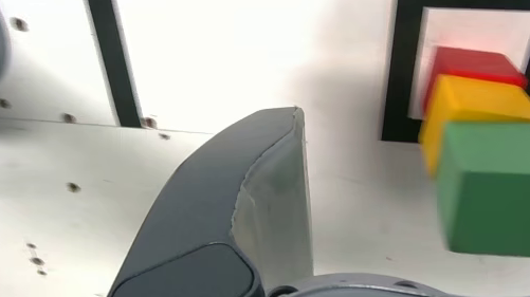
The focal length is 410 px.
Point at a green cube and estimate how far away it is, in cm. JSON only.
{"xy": [505, 178], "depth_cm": 15.0}
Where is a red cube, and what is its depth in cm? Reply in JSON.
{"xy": [467, 63], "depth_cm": 22.2}
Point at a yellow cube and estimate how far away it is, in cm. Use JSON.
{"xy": [462, 98], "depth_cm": 18.7}
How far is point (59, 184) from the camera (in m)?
0.343
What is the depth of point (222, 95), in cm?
28.0
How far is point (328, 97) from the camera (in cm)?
27.0
